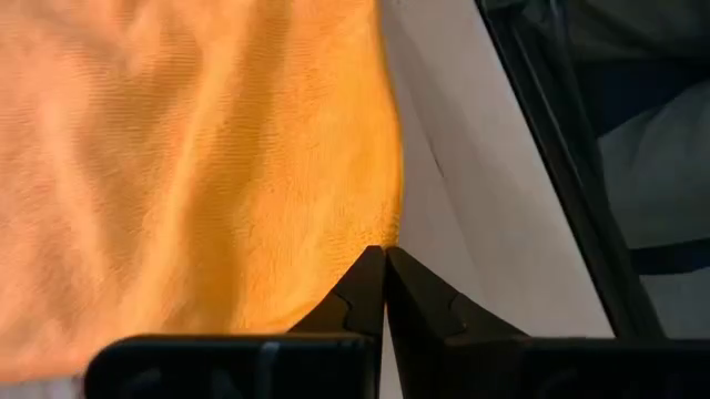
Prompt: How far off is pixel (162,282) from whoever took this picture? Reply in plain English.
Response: Pixel (162,282) sits 5.9 in from the camera.

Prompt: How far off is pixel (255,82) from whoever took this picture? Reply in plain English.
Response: Pixel (255,82) sits 6.7 in from the camera.

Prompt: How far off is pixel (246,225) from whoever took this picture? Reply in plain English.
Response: Pixel (246,225) sits 6.3 in from the camera.

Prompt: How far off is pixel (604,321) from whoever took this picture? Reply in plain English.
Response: Pixel (604,321) sits 6.5 in from the camera.

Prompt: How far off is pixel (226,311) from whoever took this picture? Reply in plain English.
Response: Pixel (226,311) sits 6.0 in from the camera.

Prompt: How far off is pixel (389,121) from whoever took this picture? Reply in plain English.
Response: Pixel (389,121) sits 6.1 in from the camera.

